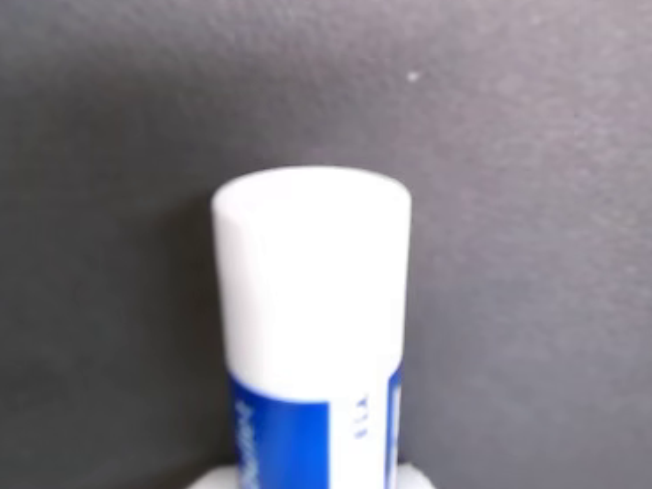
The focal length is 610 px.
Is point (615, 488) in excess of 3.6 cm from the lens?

yes

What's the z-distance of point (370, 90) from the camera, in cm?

around 7 cm

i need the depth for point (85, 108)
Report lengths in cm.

around 7 cm

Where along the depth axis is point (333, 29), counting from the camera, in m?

around 0.06 m

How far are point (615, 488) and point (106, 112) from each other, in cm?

around 8 cm

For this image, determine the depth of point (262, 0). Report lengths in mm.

around 62 mm

